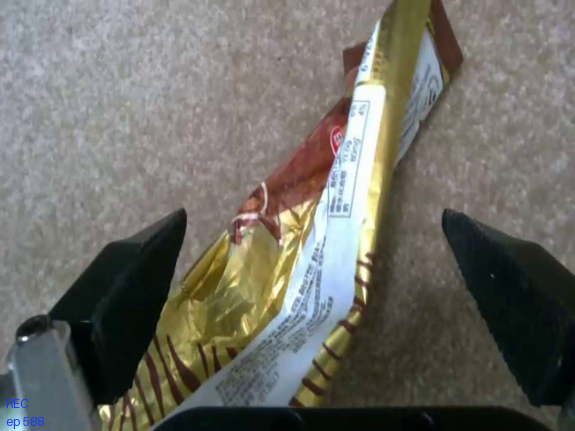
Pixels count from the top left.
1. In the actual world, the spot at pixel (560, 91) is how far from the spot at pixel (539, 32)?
About 2.7 cm
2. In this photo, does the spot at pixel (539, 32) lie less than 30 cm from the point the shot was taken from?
Yes
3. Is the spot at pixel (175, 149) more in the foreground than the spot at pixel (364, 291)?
No
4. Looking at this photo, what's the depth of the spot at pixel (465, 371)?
About 11.3 cm
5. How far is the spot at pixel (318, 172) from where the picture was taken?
About 12.2 cm
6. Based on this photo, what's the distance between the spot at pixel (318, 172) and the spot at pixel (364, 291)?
About 4.1 cm
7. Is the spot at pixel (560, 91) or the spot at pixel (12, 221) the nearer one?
The spot at pixel (560, 91)
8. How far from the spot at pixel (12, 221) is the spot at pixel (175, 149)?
About 9.5 cm
